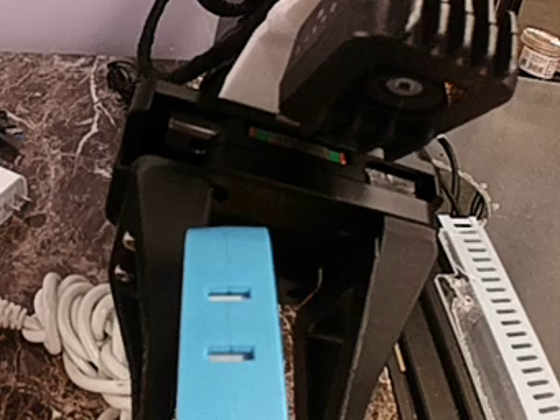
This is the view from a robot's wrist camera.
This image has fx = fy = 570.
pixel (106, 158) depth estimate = 47.0 cm
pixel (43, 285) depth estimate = 32.3 cm
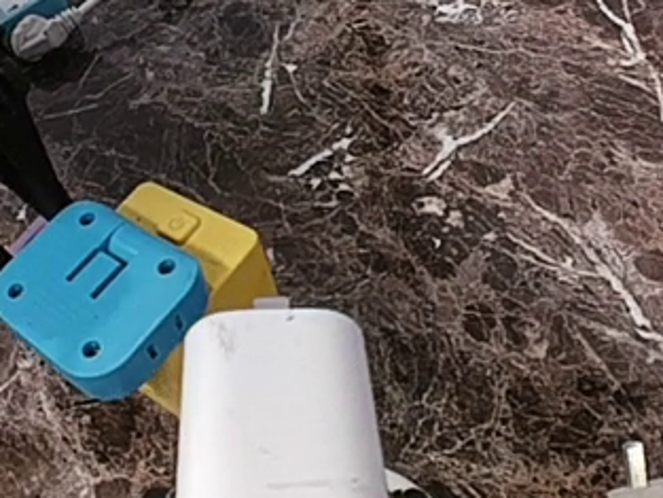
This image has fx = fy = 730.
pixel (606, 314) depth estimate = 30.2 cm
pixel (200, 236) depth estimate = 25.2 cm
